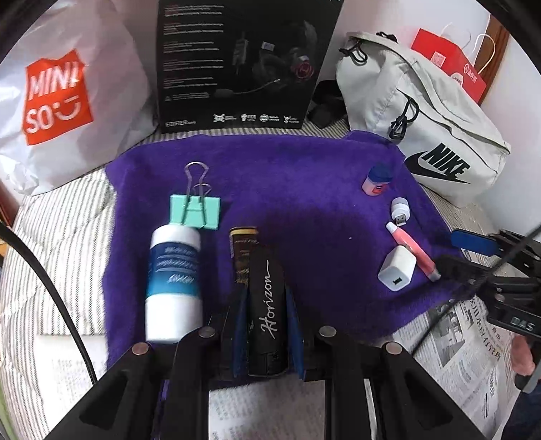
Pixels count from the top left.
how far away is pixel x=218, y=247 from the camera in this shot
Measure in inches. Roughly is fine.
7 inches
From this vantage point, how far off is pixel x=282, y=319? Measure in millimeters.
104 millimeters
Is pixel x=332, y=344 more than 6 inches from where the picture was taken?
no
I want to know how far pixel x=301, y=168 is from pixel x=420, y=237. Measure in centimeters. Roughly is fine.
17 centimeters
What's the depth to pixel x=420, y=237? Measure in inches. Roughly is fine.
9 inches
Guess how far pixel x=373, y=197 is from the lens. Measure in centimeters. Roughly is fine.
25 centimeters
